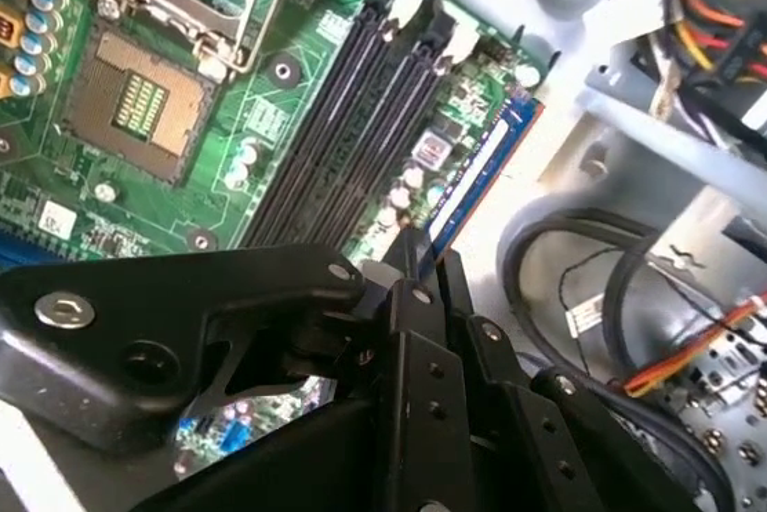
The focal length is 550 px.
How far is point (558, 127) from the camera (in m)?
0.208
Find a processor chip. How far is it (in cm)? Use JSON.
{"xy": [137, 105], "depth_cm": 19.1}
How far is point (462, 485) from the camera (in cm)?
7.2
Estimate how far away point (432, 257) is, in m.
0.147
